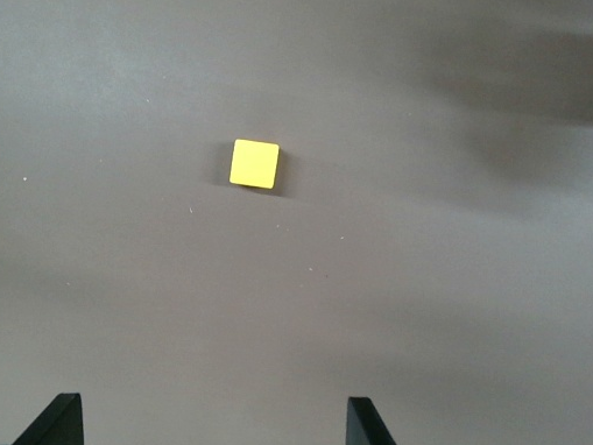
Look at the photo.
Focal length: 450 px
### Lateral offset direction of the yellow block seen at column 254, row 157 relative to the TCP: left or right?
right

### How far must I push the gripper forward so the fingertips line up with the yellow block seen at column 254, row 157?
around 36.3 centimetres

